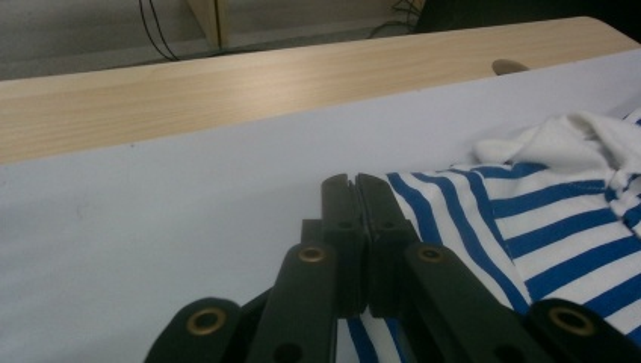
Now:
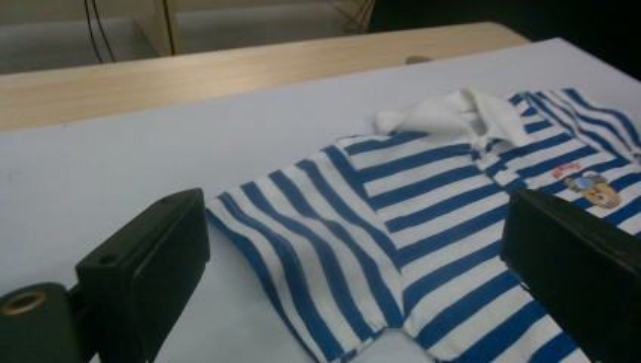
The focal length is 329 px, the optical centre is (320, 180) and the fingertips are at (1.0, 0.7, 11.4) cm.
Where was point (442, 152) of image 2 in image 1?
[569, 188]
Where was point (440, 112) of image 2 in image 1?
[567, 141]
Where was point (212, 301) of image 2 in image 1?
out of view
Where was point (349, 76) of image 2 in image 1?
[438, 88]
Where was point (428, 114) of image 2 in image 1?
[552, 143]
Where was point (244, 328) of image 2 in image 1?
out of view
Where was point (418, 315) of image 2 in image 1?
out of view
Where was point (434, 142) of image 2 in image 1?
[557, 176]
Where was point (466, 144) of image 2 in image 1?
[599, 180]
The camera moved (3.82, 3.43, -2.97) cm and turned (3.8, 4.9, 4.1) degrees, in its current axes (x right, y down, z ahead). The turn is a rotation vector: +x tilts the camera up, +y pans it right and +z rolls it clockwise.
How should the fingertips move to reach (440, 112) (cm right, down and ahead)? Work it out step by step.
In image 1: (567, 141)
Lens distortion: small
Corrected for the turn = (567, 141) rotated by (-3.8, -4.9, -4.1) degrees = (522, 149)
Parallax in x = 522 - 440 = 82 px
Pixels from centre = 522 - 320 = 202 px
Depth = (focal length * move right - pixels from centre * move ahead) / parallax = (329 * 3.82 - 202 * (-2.97)) / 82 = (1256.78 - (-599.94)) / 82 = 1856.72 / 82 = 22.6 cm
Right of the camera = (x - centre x) * depth / focal length = (440 - 320) * 22.6 / 329 = 8.2 cm
Down from the camera = (y - centre y) * depth / focal length = (112 - 180) * 22.6 / 329 = -4.7 cm
From the fingertips = (right, down, depth) - fingertips = (8.2, -4.7, 22.6) - (1.0, 0.7, 11.4) = (7.2, -5.4, 11.2) cm
If I closed now, would that point be between the fingertips? no
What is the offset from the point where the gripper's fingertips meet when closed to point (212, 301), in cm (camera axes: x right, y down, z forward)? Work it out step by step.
In image 1: out of view, so can't triangulate
Depth: about 15.1 cm
Right of the camera = (x - centre x) * depth / focal length = (212 - 320) * 15.1 / 329 = -5.0 cm
Down from the camera = (y - centre y) * depth / focal length = (301 - 180) * 15.1 / 329 = 5.6 cm
From the fingertips = (right, down, depth) - fingertips = (-5.0, 5.6, 15.1) - (1.0, 0.7, 11.4) = (-6.0, 4.9, 3.7) cm
If I closed now, would that point be between the fingertips? no
